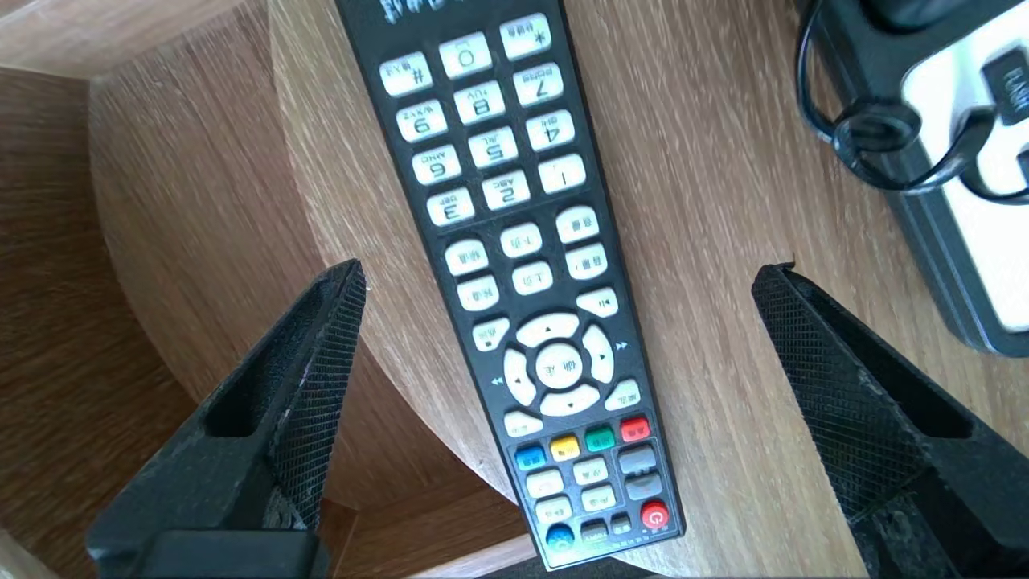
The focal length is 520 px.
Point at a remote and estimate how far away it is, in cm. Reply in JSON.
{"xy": [466, 61], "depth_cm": 13.0}
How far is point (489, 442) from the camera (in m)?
0.18
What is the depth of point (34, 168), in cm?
22.5
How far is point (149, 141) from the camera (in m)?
0.25
